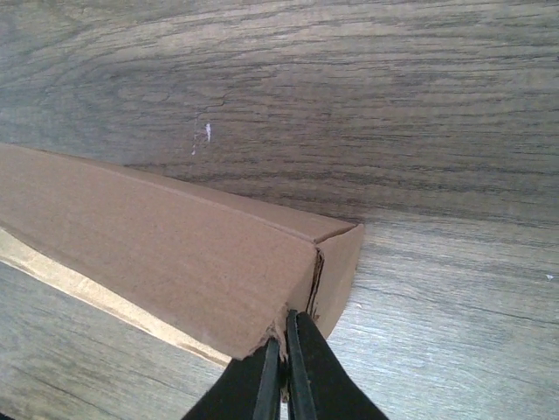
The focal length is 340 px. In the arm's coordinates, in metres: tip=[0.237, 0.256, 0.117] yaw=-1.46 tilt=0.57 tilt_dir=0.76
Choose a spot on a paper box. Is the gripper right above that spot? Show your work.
Paper box: pixel (204, 267)
Going straight down, the gripper lands at: (349, 273)
Offset right in the picture ≈ -0.019 m
Offset up in the picture ≈ 0.018 m
Picture right, in the arm's axes = (cos(yaw), sin(yaw)) = (cos(-1.46), sin(-1.46)) = (0.111, -0.994)
Picture up, in the arm's axes = (-sin(yaw), cos(yaw)) = (0.994, 0.111)
Move = offset right × picture right + offset up × picture up = -0.019 × (0.111, -0.994) + 0.018 × (0.994, 0.111) = (0.016, 0.021) m
New position = tip + move = (0.237, 0.256) + (0.016, 0.021) = (0.253, 0.277) m
Length of the move = √(0.016² + 0.021²) = 0.026 m
Lined up (within 0.02 m)? 0.026 ≥ 0.02, so no
